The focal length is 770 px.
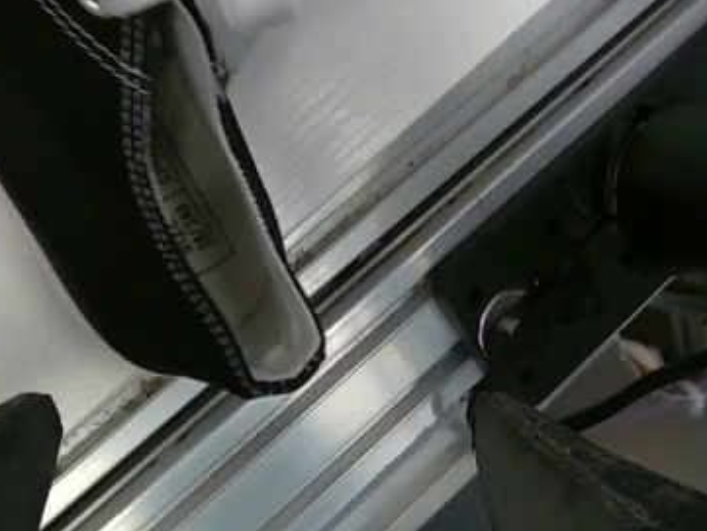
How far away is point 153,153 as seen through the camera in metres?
0.179

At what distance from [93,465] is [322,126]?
13.4 centimetres

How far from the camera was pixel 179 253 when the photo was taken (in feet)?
0.592

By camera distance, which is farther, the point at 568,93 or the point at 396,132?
the point at 568,93

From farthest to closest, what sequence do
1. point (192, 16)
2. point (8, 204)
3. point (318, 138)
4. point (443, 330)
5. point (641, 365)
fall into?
point (641, 365)
point (443, 330)
point (318, 138)
point (8, 204)
point (192, 16)

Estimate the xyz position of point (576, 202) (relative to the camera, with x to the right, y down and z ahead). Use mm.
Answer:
(83, -23, 296)

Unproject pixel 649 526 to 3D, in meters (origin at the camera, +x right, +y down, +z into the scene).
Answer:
(0.032, 0.028, 0.082)

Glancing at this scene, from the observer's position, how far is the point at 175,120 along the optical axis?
176 mm

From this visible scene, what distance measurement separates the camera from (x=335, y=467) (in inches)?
10.82

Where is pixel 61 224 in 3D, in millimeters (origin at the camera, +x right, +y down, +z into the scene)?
(-75, -11, 192)

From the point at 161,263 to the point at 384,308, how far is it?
11.3 cm

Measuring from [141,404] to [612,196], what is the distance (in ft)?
0.606

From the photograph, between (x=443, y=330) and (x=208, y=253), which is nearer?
(x=208, y=253)

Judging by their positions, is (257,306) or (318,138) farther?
(318,138)

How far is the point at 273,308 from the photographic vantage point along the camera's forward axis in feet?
0.602

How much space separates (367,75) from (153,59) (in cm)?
10.7

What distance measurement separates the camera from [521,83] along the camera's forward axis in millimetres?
296

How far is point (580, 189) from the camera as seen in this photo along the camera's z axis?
0.972 feet

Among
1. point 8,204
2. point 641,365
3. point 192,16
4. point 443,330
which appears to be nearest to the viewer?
point 192,16

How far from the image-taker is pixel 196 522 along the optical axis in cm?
25.4

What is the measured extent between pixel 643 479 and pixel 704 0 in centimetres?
27.6

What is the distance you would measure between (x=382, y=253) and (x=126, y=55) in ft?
0.454

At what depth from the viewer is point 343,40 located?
25.7 centimetres
